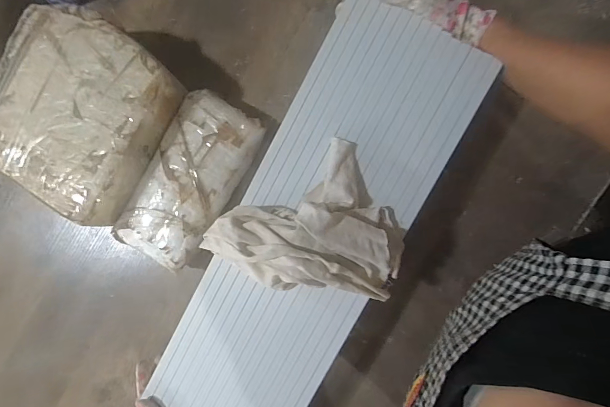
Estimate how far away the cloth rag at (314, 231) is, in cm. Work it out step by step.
Opposite edges: (201, 247), (354, 143)
Physical size ≈ 19.3 cm
Apparent size = √((354 − 201)² + (247 − 143)²) = 185 px
Focal length ≈ 340 px
Distance from the camera = focal length × physical size ÷ apparent size = 340 × 19.3 ÷ 185 = 35.5 cm
